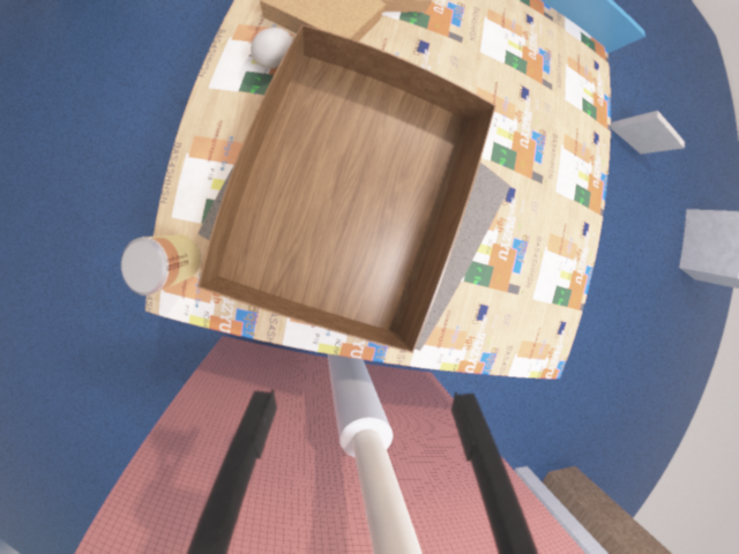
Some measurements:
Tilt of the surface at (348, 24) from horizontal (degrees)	0
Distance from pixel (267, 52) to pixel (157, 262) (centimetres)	30
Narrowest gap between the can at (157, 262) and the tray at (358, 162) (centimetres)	3
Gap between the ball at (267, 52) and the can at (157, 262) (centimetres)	27
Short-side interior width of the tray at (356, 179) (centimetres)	28
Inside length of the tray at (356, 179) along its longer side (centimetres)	36
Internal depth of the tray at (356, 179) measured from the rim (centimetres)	8
